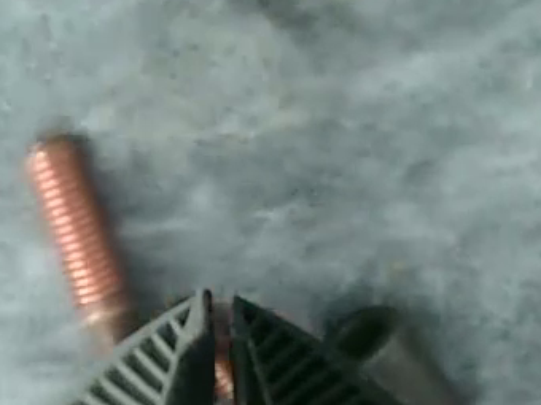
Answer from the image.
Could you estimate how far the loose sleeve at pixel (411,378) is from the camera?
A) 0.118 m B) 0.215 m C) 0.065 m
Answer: A
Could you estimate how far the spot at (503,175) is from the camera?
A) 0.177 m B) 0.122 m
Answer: B
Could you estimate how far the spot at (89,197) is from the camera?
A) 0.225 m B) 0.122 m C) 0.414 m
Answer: B
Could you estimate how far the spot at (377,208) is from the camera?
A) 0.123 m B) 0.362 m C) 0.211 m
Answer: A
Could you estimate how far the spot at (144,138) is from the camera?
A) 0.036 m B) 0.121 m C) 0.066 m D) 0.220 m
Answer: B
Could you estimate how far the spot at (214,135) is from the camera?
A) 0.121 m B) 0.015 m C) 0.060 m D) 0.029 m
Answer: A
